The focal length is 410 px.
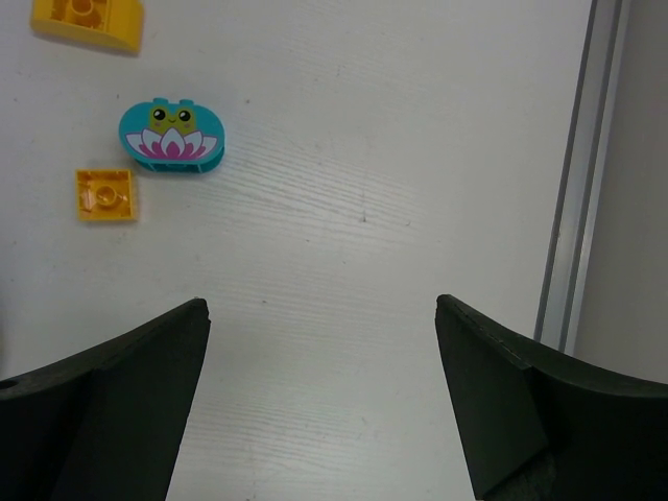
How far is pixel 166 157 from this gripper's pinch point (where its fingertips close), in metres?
0.17

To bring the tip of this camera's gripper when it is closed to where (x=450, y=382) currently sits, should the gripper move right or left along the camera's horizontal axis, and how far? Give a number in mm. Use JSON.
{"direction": "right", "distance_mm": 42}

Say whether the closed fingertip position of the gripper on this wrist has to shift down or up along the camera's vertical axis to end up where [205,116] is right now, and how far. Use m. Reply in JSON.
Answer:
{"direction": "up", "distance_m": 0.107}

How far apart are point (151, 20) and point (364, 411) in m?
0.33

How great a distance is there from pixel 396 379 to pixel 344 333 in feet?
0.19

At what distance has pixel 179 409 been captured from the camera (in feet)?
0.40

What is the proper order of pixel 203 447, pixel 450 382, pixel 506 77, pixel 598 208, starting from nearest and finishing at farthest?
pixel 450 382
pixel 203 447
pixel 506 77
pixel 598 208

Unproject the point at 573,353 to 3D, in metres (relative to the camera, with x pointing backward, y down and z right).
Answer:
(-0.398, 0.097, 0.231)

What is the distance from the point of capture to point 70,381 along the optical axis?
0.251 ft

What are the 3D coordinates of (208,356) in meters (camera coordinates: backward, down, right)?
(-0.294, 0.074, -0.091)

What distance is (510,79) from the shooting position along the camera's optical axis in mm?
363

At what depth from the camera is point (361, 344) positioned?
32.4cm

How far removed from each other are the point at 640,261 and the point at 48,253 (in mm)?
484

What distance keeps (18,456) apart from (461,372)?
0.10 metres

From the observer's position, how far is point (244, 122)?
301mm

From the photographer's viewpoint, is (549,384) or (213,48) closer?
(549,384)

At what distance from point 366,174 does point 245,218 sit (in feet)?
0.33

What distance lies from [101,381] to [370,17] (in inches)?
13.20

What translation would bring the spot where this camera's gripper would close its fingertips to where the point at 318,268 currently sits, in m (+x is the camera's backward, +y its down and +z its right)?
(-0.166, -0.007, -0.008)

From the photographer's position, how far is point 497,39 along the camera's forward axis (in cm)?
36.0

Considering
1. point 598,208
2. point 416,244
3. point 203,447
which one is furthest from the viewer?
point 598,208

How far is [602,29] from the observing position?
40.4cm

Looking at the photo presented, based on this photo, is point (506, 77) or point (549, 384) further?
point (506, 77)

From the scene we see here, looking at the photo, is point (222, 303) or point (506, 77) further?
point (506, 77)

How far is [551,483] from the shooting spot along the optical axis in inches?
2.83

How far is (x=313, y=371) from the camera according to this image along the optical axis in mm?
314

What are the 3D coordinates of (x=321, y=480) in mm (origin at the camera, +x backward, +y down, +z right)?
(-316, 175, -11)
